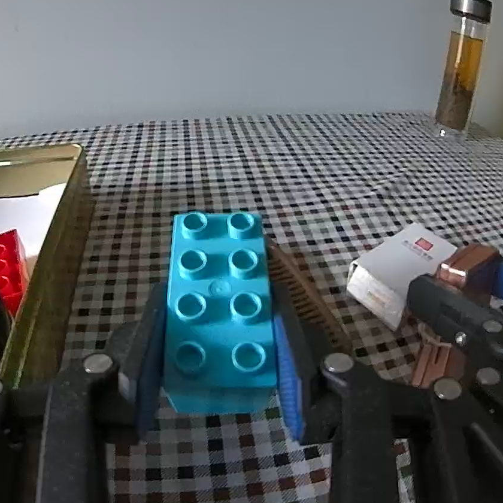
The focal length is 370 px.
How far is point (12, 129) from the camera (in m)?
0.418
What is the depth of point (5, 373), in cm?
10.3
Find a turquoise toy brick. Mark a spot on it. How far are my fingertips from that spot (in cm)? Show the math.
Where the fingertips would meet: at (216, 296), depth ≈ 13.1 cm
Turquoise toy brick: at (220, 336), depth ≈ 9.5 cm
Ahead = object depth - fingertip depth = 9.5 - 13.1 = -3.6 cm
Right of the fingertips ≈ 0.1 cm
Down from the fingertips ≈ 0.2 cm
Total distance = √(ahead² + right² + down²) = √((-3.6)² + 0.1² + 0.2²) = 3.6 cm
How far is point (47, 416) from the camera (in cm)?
5.6
